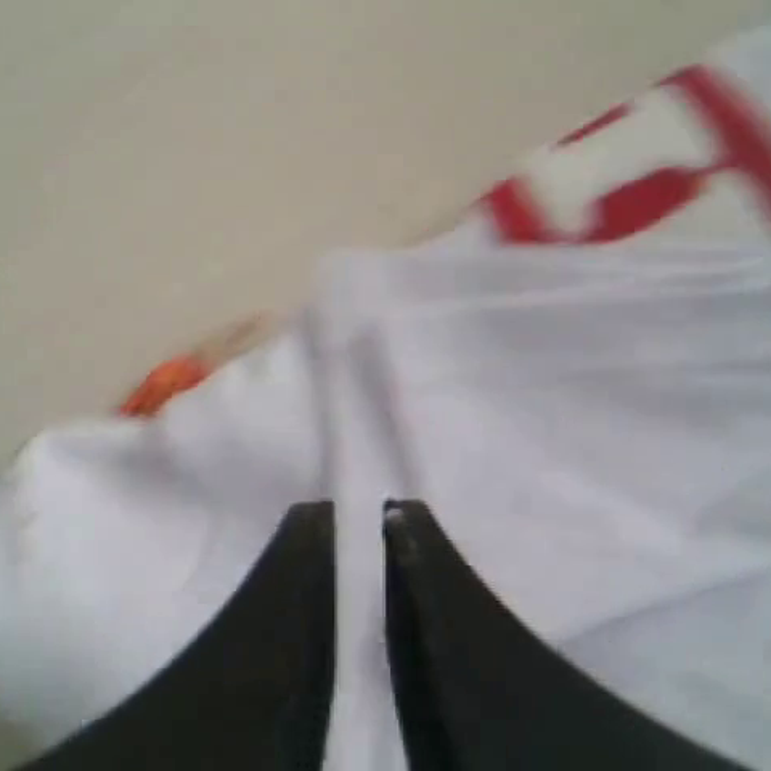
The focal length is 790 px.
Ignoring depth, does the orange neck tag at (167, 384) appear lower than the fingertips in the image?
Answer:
no
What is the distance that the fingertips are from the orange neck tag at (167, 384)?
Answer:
about 6 inches
